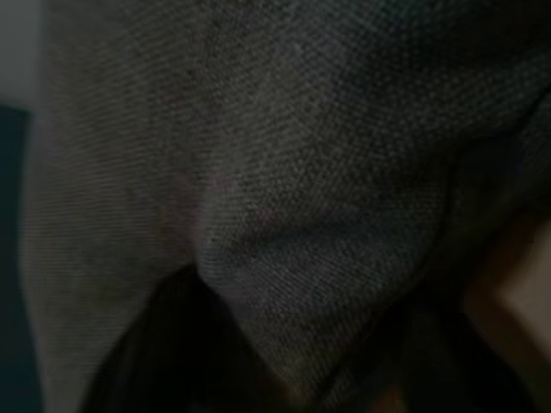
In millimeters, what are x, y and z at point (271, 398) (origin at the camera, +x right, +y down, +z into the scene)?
(-1, 42, 95)

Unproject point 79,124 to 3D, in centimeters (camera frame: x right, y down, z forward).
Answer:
(-4.2, -1.8, 9.3)

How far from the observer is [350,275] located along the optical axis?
7.5cm

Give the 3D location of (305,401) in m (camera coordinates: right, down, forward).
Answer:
(0.007, 0.044, 0.097)

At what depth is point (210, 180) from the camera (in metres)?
0.08

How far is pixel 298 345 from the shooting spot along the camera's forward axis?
0.09m

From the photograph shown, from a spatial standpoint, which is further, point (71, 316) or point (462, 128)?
point (71, 316)

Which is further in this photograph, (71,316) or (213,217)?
(71,316)

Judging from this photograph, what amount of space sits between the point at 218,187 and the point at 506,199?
5.2cm

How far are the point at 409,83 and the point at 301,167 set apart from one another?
2.0 centimetres

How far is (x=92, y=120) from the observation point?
89 mm

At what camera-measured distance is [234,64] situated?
0.239ft

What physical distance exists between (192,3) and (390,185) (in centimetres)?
4.3

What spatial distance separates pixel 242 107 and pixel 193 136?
0.01 meters

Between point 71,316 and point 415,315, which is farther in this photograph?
point 71,316

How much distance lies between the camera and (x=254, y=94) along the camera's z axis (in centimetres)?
7.2

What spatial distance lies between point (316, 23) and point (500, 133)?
0.03 m

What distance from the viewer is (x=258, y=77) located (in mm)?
71

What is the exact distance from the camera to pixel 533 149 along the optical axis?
0.07 metres

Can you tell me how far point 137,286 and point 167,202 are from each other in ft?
0.09

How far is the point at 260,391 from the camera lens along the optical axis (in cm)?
9.4
